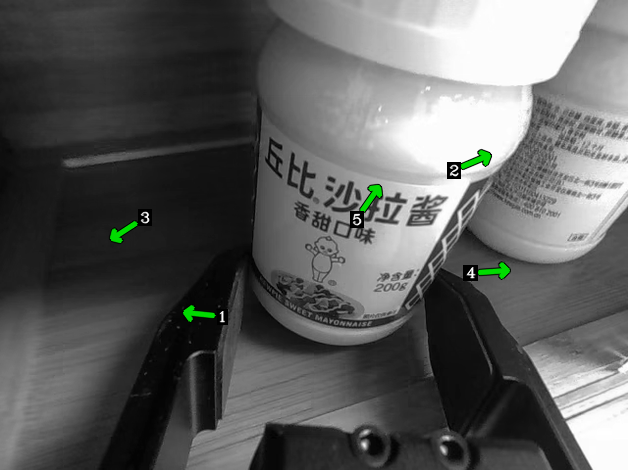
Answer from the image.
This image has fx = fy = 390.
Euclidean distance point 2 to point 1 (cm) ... 7
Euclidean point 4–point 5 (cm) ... 9
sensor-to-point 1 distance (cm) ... 8
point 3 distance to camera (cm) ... 14
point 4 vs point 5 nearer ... point 5
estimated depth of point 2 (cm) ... 7
